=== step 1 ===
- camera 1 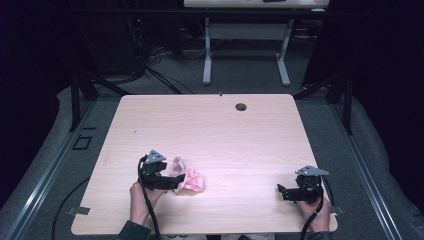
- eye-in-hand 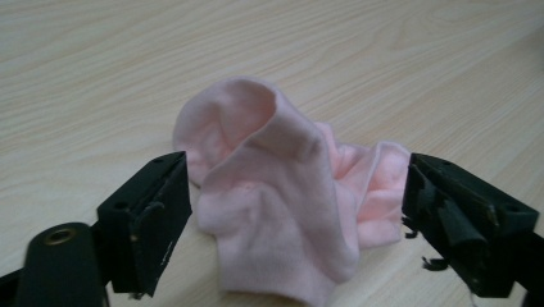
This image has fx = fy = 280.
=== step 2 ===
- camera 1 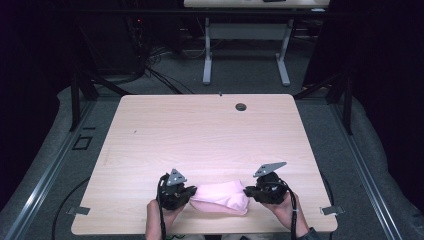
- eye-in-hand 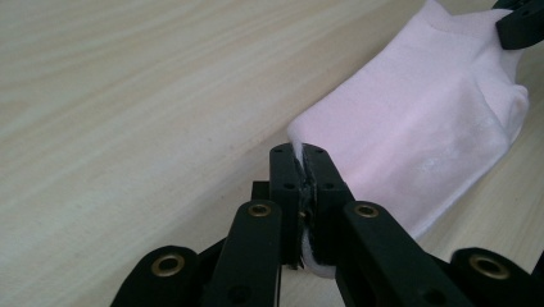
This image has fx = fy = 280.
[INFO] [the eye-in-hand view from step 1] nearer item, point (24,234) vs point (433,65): Point (24,234)
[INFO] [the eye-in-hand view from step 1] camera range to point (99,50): 20.3 cm
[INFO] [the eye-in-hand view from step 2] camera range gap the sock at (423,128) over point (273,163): 3.3 cm
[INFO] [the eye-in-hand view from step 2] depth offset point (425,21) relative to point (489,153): 4.4 cm
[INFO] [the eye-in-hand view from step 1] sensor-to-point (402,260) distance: 16.4 cm
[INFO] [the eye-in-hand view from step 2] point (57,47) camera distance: 16.7 cm
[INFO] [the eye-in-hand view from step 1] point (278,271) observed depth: 13.7 cm
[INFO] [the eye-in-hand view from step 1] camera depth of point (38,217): 14.3 cm
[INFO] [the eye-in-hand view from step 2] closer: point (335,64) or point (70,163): Point (70,163)
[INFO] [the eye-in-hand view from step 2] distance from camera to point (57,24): 17.5 cm
